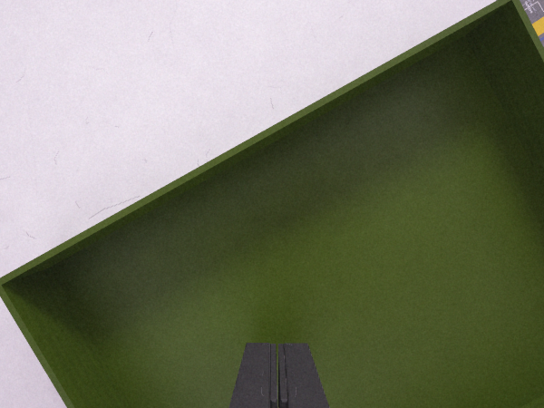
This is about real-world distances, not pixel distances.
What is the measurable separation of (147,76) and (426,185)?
0.365 ft

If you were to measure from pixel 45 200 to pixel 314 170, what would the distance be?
0.10 meters

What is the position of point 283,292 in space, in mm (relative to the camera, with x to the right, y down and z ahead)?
(4, 33, 119)

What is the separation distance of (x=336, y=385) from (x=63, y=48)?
6.36 inches

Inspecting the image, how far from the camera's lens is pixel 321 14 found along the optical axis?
11.9 cm

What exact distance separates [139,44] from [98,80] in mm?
20

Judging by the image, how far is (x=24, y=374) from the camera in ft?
0.39

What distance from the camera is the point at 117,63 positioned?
116 mm

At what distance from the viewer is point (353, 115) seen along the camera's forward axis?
11.7 centimetres

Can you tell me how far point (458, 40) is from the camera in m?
0.12

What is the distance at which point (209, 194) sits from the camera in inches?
4.58

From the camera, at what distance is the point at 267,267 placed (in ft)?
0.39

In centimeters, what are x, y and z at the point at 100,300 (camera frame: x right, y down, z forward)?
(-6.3, 3.6, 11.6)

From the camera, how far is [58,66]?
0.378 feet

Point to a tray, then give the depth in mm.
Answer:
(334,251), 119 mm
